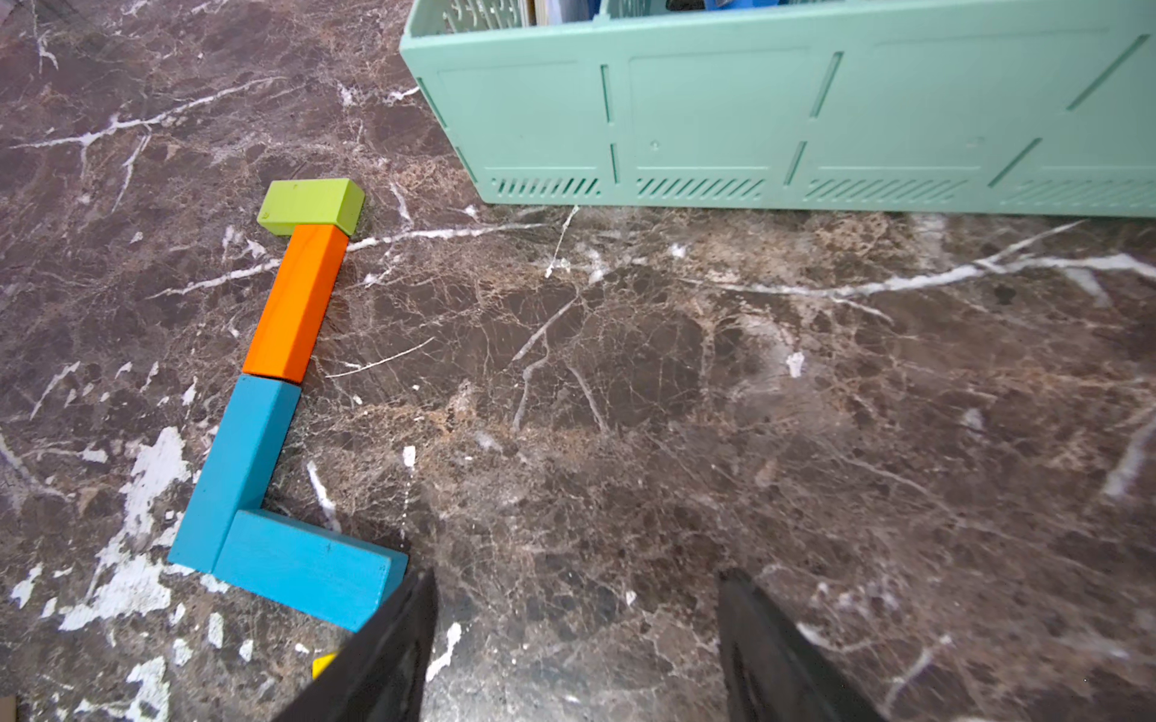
How wide do my fingers need to spread to hold the blue block at <262, 404>?
a: 7 centimetres
b: 2 centimetres
c: 3 centimetres

c: 3 centimetres

Find the true width of the orange block at <279, 349>.
a: 2 centimetres
b: 3 centimetres
c: 6 centimetres

b: 3 centimetres

In the real world, how long is the orange block at <279, 349>?
a: 9 centimetres
b: 4 centimetres
c: 19 centimetres
d: 42 centimetres

a: 9 centimetres

Along the viewing direction, how far away is the orange block at <279, 349>?
a: 3 centimetres
b: 12 centimetres
c: 6 centimetres
d: 22 centimetres

d: 22 centimetres

Tell me the distance from the camera to the green block at <323, 199>.
a: 25 centimetres
b: 38 centimetres
c: 56 centimetres

a: 25 centimetres

